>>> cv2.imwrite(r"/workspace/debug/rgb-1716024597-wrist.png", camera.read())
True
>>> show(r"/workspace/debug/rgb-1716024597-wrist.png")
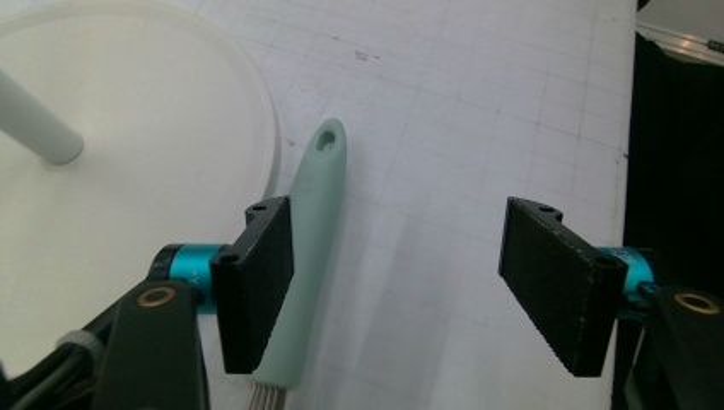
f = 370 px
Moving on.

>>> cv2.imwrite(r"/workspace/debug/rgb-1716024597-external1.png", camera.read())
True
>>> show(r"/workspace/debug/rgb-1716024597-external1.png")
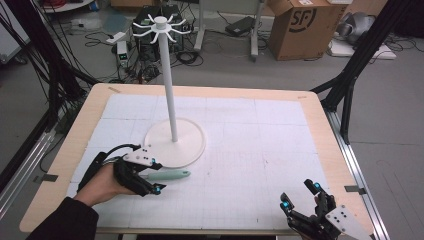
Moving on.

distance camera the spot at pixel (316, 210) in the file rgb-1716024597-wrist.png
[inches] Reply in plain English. 6.7 in or so.
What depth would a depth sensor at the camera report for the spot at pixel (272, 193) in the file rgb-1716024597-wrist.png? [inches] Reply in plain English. Approximately 7.3 in.
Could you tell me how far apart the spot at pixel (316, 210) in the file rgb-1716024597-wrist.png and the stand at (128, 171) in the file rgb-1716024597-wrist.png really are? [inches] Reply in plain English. They're about 3.7 in apart.
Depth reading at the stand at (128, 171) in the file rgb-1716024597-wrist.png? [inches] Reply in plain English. The camera is 7.0 in from the stand at (128, 171) in the file rgb-1716024597-wrist.png.
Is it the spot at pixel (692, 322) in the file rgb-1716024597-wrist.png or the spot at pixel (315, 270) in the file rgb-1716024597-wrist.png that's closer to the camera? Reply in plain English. The spot at pixel (692, 322) in the file rgb-1716024597-wrist.png is closer to the camera.
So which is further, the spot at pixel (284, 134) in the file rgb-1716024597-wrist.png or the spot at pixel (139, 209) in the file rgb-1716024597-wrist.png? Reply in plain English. The spot at pixel (284, 134) in the file rgb-1716024597-wrist.png.
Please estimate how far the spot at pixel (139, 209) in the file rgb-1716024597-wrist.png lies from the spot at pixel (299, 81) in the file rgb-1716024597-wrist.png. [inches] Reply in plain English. ~4.4 in
